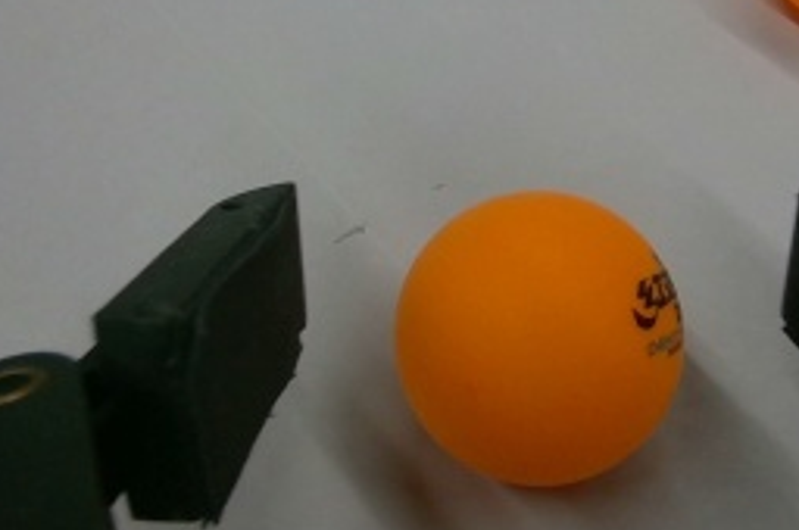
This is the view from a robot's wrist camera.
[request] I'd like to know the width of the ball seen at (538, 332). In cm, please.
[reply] I'd put it at 3.7 centimeters.
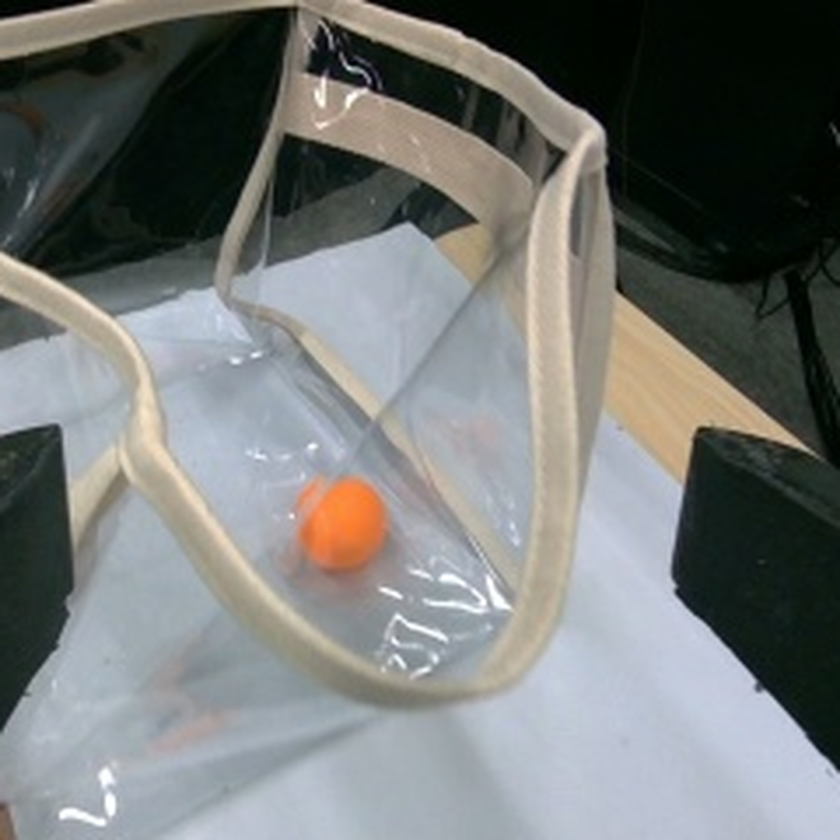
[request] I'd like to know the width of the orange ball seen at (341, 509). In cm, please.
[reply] I'd put it at 3.5 centimeters.
